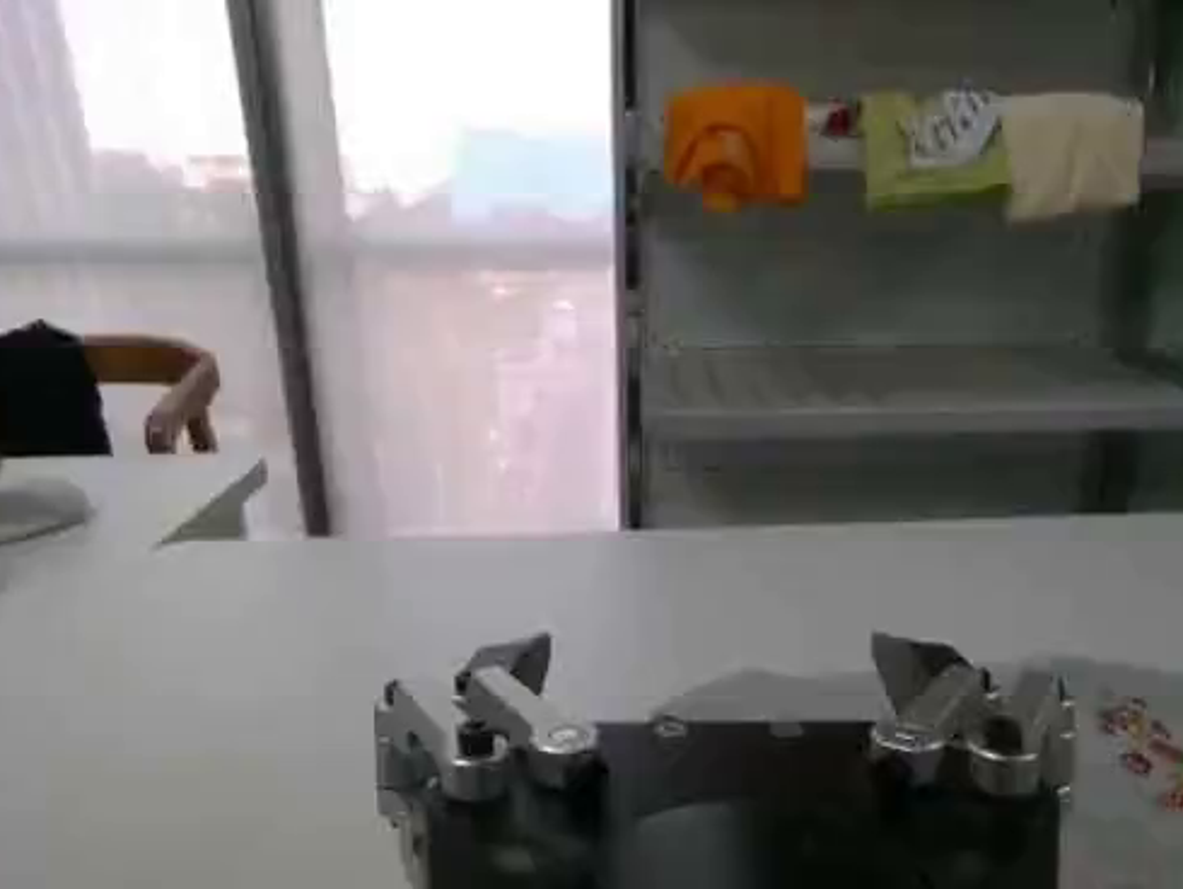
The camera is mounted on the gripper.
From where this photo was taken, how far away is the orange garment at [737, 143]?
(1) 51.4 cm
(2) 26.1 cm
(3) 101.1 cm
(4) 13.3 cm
(3) 101.1 cm
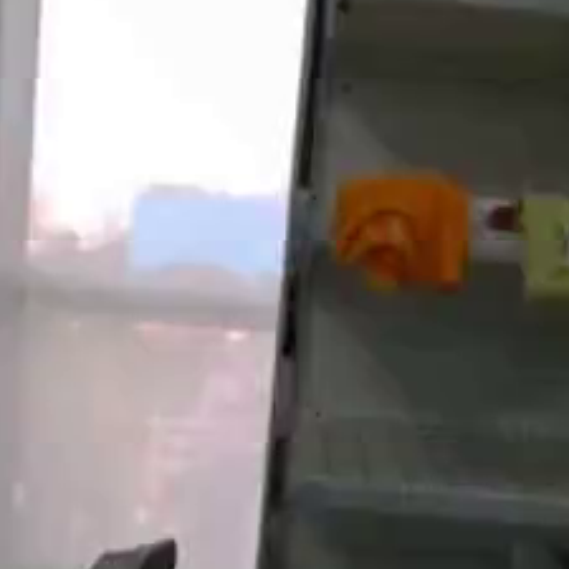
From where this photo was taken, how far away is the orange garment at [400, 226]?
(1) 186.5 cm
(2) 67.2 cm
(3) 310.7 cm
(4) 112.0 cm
(4) 112.0 cm
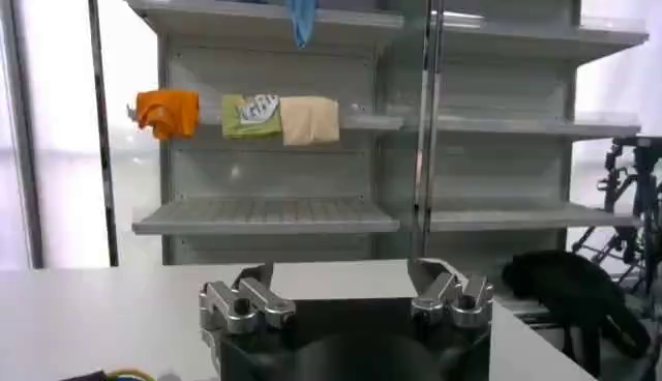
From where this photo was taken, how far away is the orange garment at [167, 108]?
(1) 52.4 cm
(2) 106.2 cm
(2) 106.2 cm
